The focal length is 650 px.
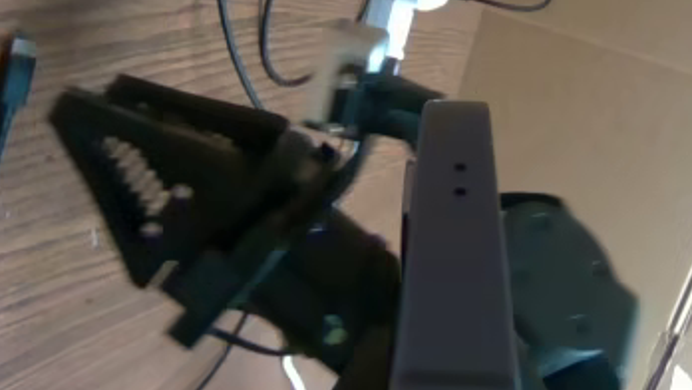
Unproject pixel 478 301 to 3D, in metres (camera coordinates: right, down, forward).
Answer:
(0.016, 0.013, 0.080)

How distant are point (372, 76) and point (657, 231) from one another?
0.847m

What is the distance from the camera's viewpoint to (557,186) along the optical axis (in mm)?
988

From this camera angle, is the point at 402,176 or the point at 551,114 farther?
the point at 551,114

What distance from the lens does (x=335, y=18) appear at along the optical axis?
539 millimetres

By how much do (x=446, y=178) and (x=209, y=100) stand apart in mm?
209

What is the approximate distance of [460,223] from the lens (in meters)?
0.093

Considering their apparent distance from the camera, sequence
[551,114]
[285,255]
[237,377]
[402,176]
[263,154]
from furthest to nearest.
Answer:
[551,114] → [402,176] → [237,377] → [263,154] → [285,255]

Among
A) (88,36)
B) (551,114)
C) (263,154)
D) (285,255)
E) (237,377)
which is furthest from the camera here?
(551,114)

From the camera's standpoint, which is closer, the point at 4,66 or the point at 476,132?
the point at 476,132

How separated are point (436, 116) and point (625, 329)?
154 mm

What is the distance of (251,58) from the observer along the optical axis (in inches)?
17.79

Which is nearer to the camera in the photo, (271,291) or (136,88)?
(271,291)

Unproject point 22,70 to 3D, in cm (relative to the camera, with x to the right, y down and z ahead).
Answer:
(-13.6, -5.4, 28.6)

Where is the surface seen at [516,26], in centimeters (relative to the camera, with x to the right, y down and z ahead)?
(26.4, -26.1, 96.4)

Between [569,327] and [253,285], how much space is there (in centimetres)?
11.3

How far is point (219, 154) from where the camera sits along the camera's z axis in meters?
0.248

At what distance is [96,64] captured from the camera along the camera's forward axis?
0.329 meters

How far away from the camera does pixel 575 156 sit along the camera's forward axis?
966mm

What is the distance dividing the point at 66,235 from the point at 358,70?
0.209 meters

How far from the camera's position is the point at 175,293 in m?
0.256

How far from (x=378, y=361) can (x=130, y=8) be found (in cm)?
29.8

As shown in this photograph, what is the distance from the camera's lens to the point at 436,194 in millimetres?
99
